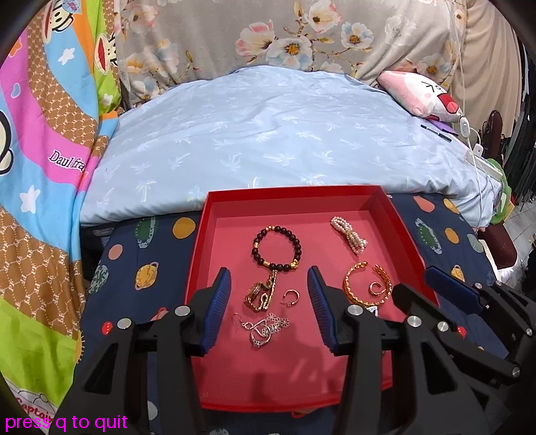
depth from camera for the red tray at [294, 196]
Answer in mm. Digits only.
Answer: 269
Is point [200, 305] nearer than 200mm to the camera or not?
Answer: yes
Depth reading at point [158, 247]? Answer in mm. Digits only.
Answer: 261
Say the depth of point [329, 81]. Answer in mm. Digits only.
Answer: 754
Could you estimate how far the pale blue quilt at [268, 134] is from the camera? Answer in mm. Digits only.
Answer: 396
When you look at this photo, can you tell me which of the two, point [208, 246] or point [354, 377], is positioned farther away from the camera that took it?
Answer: point [208, 246]
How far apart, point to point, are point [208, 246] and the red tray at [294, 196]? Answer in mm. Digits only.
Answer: 128
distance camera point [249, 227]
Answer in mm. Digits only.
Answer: 277
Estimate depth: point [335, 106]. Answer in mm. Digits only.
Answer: 563
